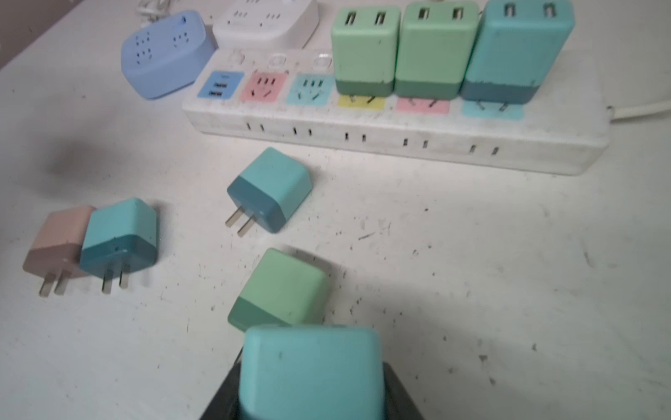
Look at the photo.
For this image, determine the depth of the teal plug at (x=309, y=399). I need it in metres. 0.073 meters
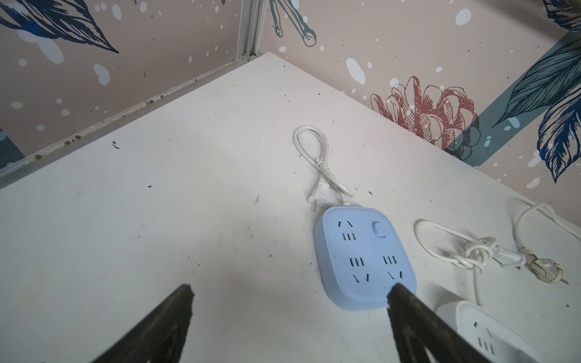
For this image, determine the depth of the blue socket block at (x=365, y=254). I need it in metres. 0.212 meters
